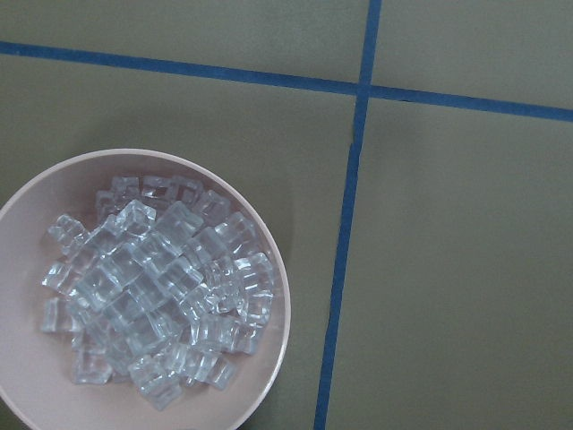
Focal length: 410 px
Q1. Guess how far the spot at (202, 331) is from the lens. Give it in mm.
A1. 306 millimetres

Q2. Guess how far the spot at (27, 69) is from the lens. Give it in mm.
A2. 346 millimetres

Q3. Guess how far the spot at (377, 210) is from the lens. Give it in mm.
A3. 353 millimetres

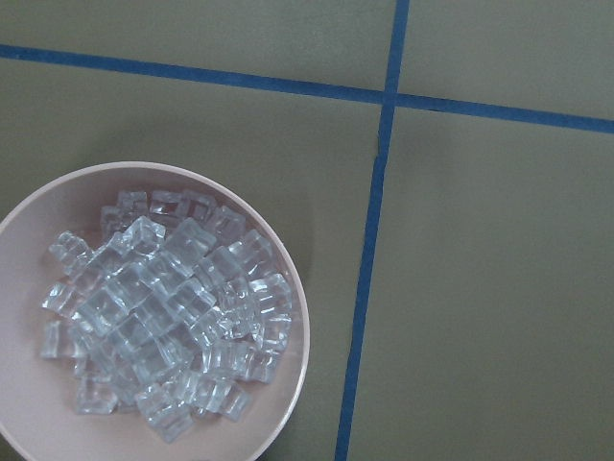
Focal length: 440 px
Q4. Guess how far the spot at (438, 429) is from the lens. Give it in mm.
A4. 362 millimetres

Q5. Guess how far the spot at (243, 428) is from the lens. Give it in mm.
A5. 297 millimetres

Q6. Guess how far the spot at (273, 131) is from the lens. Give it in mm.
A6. 347 millimetres

